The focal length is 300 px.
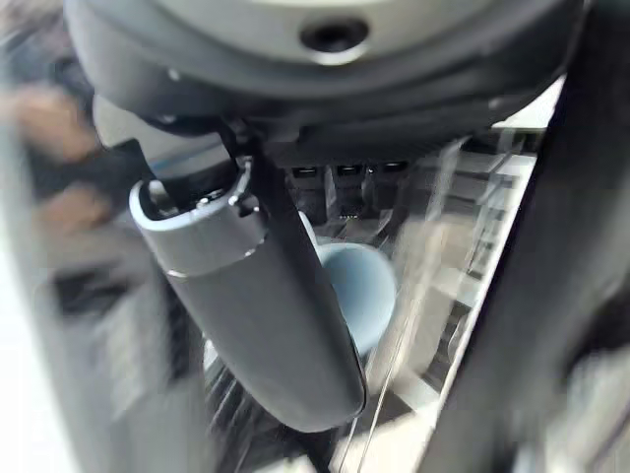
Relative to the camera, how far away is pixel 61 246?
16.6 cm

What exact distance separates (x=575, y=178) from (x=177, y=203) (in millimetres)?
83

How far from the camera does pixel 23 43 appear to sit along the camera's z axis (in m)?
0.137

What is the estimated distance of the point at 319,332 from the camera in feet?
0.252

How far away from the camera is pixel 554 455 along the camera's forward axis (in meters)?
0.090

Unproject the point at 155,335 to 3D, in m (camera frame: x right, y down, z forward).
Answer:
(-0.110, 0.062, 0.208)

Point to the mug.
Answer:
(358, 285)

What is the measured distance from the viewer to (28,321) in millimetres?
162

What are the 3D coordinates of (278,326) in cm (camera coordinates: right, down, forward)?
(-0.8, 1.9, 7.0)

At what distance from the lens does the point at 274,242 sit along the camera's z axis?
2.42 inches

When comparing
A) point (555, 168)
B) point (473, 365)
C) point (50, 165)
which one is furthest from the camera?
point (50, 165)

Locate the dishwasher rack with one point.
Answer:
(449, 247)

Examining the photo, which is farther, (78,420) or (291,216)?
(78,420)

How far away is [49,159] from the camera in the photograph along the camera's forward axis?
0.504 feet

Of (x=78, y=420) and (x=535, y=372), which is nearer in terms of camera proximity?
(x=535, y=372)

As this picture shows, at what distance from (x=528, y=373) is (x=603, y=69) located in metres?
0.074

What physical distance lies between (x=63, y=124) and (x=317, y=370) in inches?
7.01

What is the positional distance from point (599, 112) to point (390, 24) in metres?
0.050

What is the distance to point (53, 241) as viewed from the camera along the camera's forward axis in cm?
16.3
